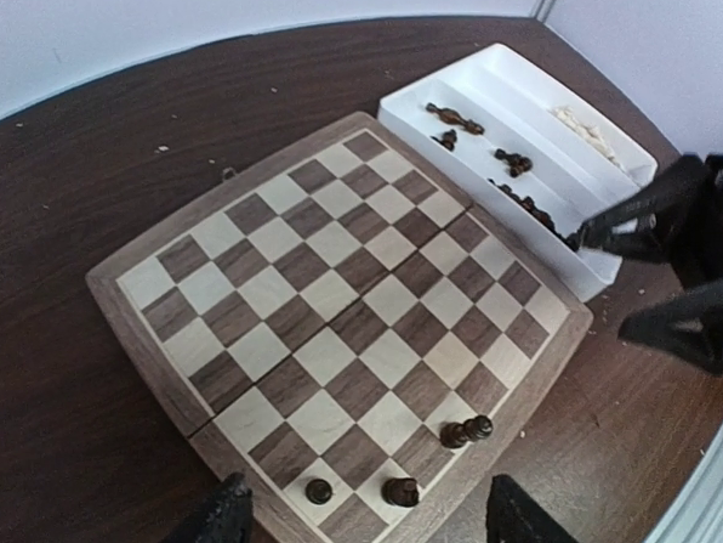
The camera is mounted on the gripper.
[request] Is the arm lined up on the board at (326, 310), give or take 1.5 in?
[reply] no
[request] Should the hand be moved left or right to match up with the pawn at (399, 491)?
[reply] right
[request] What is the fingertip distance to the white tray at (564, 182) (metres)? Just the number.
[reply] 0.396
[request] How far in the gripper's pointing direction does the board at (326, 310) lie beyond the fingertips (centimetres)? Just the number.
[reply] 17.6
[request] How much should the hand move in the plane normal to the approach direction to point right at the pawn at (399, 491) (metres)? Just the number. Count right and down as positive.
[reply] 0.016, 0.094
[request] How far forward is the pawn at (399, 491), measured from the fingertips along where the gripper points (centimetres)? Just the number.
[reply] 7.3
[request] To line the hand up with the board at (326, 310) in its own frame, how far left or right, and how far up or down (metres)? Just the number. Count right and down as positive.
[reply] -0.029, 0.040
